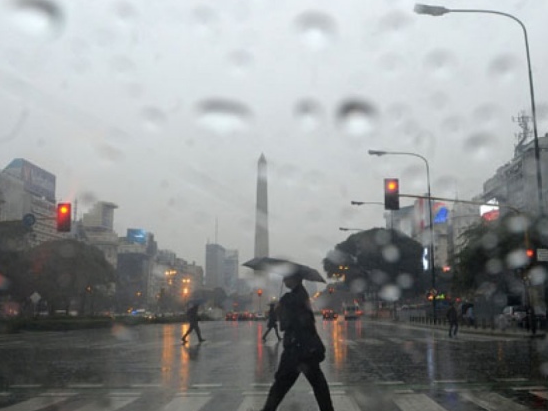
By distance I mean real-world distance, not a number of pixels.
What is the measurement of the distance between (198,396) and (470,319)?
34.9 metres

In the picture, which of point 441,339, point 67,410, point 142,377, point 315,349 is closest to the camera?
point 315,349

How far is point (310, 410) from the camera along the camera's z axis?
8.63 metres

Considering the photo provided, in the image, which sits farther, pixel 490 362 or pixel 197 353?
pixel 197 353

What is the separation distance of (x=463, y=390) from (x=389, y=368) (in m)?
4.11

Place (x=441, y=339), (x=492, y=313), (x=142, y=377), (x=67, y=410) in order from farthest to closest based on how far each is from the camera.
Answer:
1. (x=492, y=313)
2. (x=441, y=339)
3. (x=142, y=377)
4. (x=67, y=410)

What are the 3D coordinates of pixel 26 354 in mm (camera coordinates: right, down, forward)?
(-7448, 4490, 20175)

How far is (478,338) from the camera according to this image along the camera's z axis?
1099 inches

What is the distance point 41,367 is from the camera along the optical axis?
50.5ft

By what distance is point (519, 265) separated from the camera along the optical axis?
141ft

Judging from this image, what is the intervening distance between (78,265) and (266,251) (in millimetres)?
24482

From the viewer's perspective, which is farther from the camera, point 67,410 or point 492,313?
point 492,313

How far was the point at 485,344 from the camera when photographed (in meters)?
22.9

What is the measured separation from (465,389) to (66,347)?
57.1ft

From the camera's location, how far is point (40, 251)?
194ft

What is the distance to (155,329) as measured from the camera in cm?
4739

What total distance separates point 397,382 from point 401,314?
68.4 m

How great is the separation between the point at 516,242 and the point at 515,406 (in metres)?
37.7

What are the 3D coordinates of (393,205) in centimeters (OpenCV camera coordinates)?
(413, 0, 2252)

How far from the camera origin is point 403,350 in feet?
66.1

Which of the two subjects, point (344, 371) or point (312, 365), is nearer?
point (312, 365)

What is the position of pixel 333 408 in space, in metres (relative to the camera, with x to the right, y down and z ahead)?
(0.74, 2.53, 8.17)

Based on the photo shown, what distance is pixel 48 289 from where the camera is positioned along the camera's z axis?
189ft
